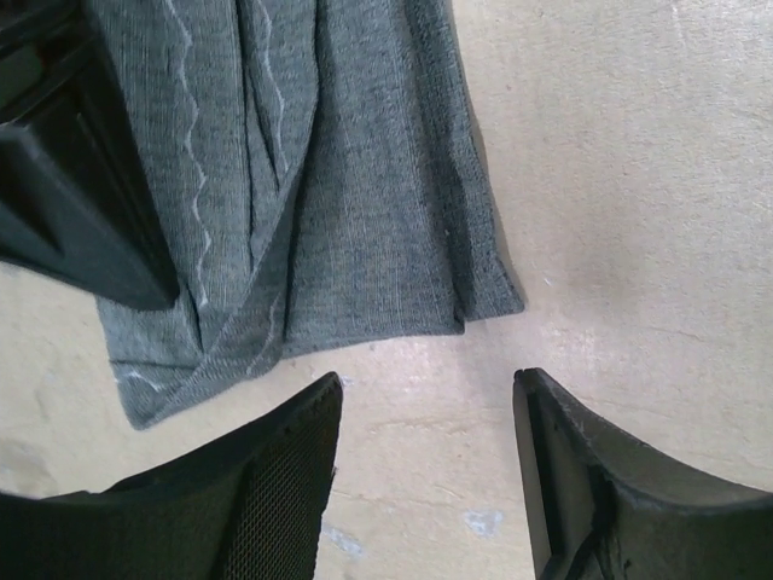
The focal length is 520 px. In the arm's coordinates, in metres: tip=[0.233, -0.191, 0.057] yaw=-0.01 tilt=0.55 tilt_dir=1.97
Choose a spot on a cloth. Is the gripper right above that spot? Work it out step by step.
Cloth: at (296, 96)
Going straight down, the gripper lands at: (465, 331)
Gap right in the picture ≈ -0.054 m
Gap up in the picture ≈ 0.078 m
Picture right, in the arm's axes = (cos(yaw), sin(yaw)) = (cos(-0.01), sin(-0.01)) = (1.000, -0.010)
Picture up, in the arm's axes = (-sin(yaw), cos(yaw)) = (0.010, 1.000)
Move = gap right * picture right + gap up * picture up = -0.054 * (1.000, -0.010) + 0.078 * (0.010, 1.000) = (-0.053, 0.079) m
New position = tip + move = (0.233, -0.191) + (-0.053, 0.079) = (0.180, -0.112) m
Distance to move = sqrt((-0.053)^2 + 0.079^2) = 0.095 m
Lined up (within 0.02 m)? 0.095 >= 0.02, so no
